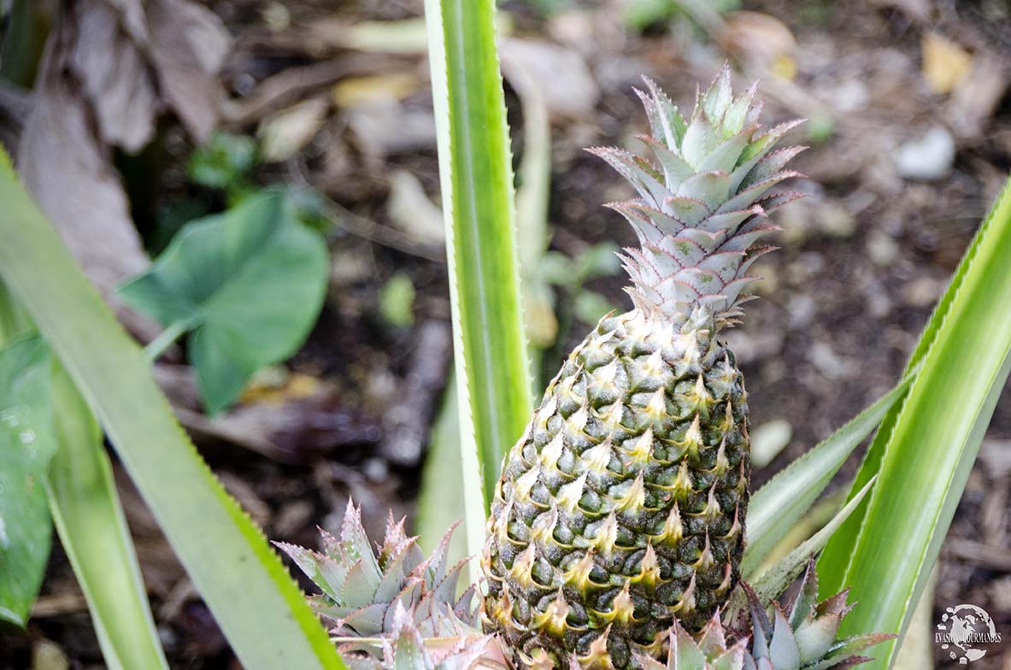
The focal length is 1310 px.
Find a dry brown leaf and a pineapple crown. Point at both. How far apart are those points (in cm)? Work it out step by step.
Dry brown leaf: at (76, 173), depth ~ 87.2 cm
Pineapple crown: at (702, 203), depth ~ 56.7 cm
Offset across the image ~ 37.4 cm
Depth offset = 87.2 - 56.7 = 30.5 cm
Distance = sqrt(offset across the image**2 + depth offset**2) = sqrt(37.4**2 + 30.5**2) = 48.3 cm
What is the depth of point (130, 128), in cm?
87.1
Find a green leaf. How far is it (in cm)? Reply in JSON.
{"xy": [238, 292], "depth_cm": 81.2}
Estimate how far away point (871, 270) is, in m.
1.08
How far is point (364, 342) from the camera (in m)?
1.03
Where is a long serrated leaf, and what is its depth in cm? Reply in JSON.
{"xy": [806, 480], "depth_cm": 62.9}
